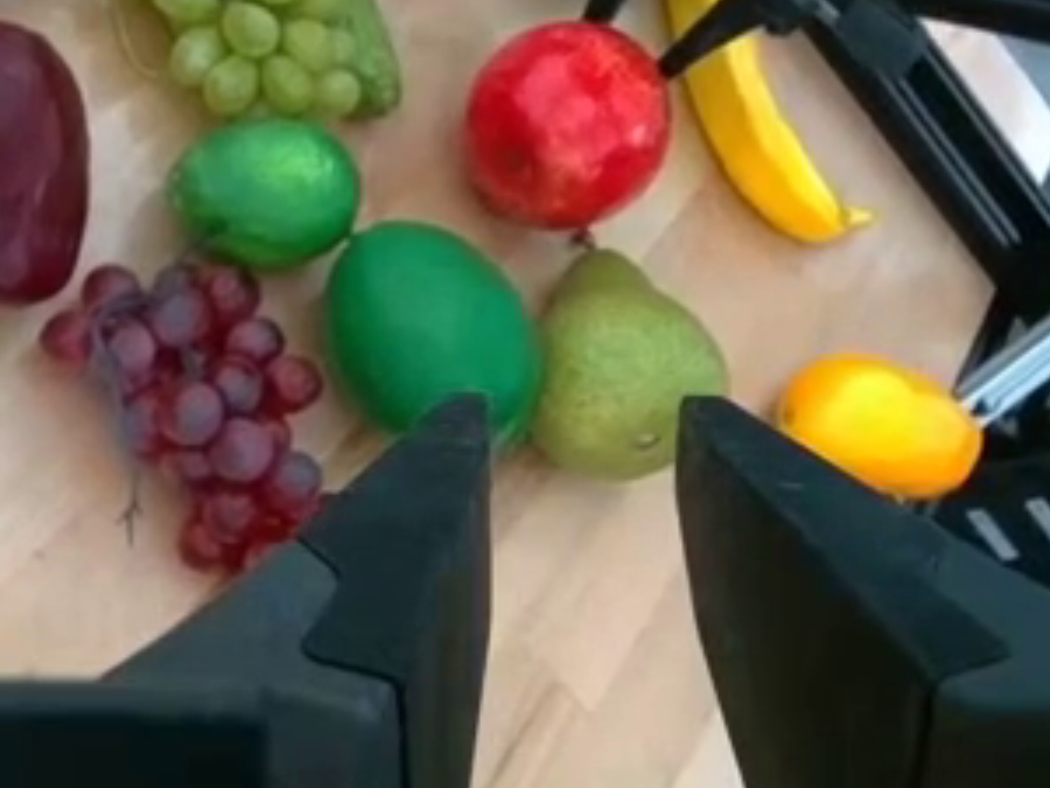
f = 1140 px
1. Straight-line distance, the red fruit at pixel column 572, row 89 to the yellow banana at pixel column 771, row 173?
About 177 mm
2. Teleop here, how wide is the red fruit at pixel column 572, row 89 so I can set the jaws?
About 74 mm
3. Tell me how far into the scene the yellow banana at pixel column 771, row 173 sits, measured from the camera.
About 537 mm
